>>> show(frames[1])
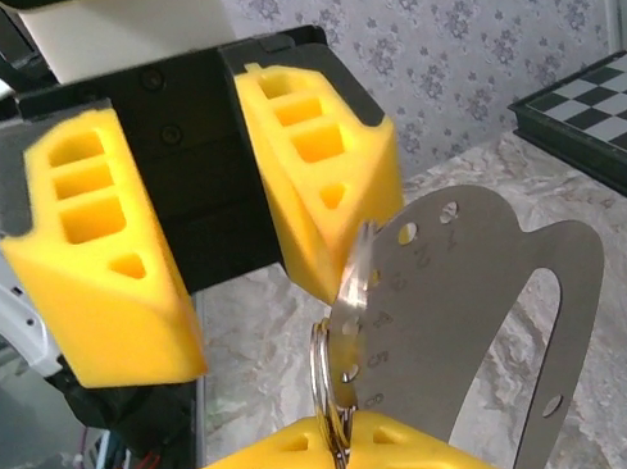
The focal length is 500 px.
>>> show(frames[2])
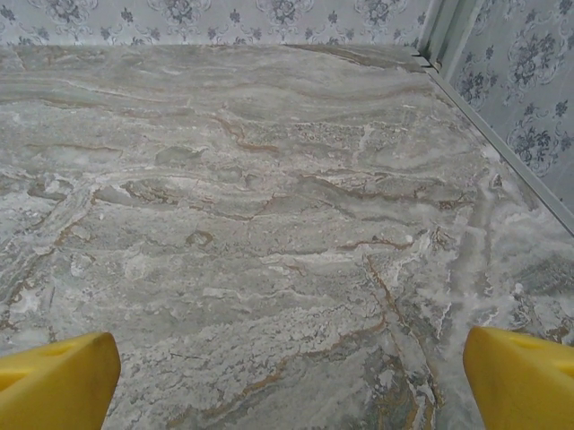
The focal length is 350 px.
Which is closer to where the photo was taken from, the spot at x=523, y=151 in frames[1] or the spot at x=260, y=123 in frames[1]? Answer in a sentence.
I'd say the spot at x=260, y=123 in frames[1].

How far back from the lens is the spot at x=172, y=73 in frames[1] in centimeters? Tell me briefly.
13 cm.

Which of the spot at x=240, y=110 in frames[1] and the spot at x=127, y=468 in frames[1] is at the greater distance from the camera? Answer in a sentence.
The spot at x=127, y=468 in frames[1] sits farther back.

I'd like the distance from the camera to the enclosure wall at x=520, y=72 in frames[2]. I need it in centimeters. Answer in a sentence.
The depth is 35 cm.

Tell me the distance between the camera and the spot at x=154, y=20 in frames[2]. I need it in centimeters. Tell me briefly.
Somewhere near 39 cm.

